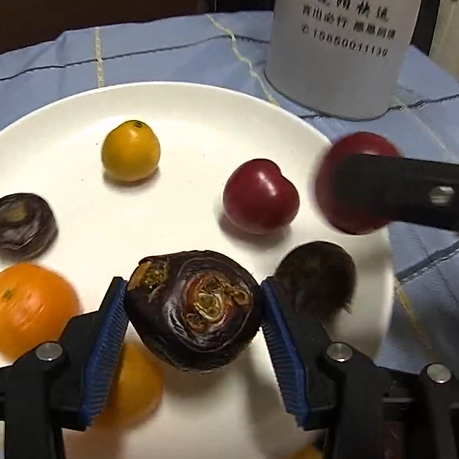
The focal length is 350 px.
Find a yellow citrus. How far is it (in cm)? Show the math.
Location: (131, 150)
Edge pixels: (131, 120), (131, 185)
Size in the image = 185 - 120 = 65 px
Real size ~ 3.9 cm
Depth = focal length * real size / size in the image = 350 * 3.9 / 65 = 21.0 cm
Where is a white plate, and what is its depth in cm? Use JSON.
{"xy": [187, 101], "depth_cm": 25.2}
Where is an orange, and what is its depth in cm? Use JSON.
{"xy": [30, 309], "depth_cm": 12.0}
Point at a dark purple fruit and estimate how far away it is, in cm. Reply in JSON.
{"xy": [196, 318], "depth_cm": 9.7}
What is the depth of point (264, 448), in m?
0.10
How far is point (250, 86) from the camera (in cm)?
32.2
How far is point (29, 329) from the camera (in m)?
0.12
